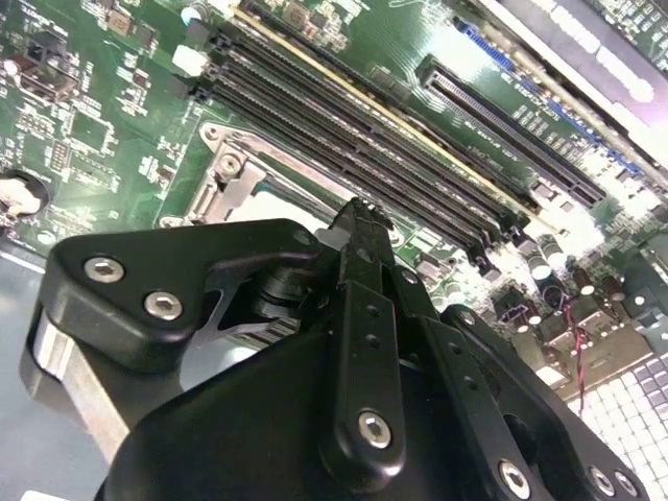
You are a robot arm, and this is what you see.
Depth of the spot at (638, 64) from the viewer? Answer: Approximately 8.1 cm
Camera-wise, the spot at (149, 235) or the spot at (116, 101), which is closer? Answer: The spot at (149, 235)
What's the as-the-crow-flies distance from the spot at (99, 151) to the spot at (638, 64)? Answer: Approximately 19.1 cm
how far away is the spot at (138, 164) from the spot at (149, 235) Answer: Approximately 11.7 cm
What is the depth value of the spot at (99, 151)? Answer: Approximately 18.1 cm
Where along the depth axis is the spot at (138, 164), counting from the camera? Answer: Approximately 18.3 cm
How far does the camera sit from the spot at (544, 133)? Answer: Approximately 16.1 cm
Is the spot at (324, 166) nearer than 10 cm to the camera or not? (Y/N) Answer: N
